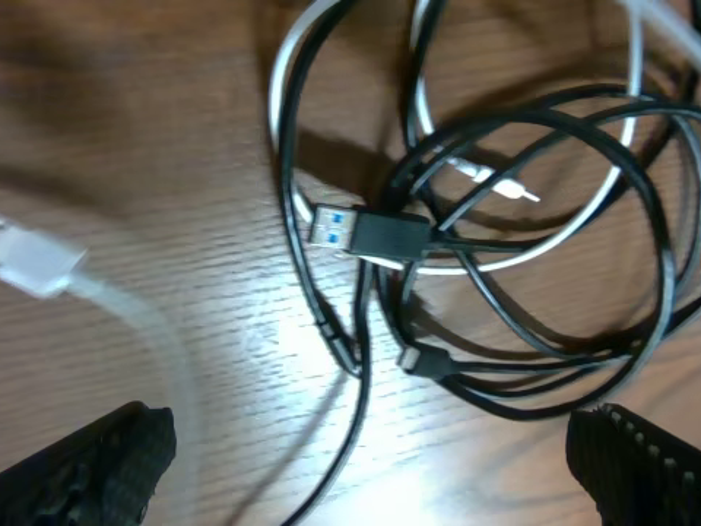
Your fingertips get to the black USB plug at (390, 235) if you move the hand 0.2 inches right, 0.6 inches up and 2.5 inches forward.
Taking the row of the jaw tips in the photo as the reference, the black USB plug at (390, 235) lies above it.
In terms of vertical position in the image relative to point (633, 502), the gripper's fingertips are further up.
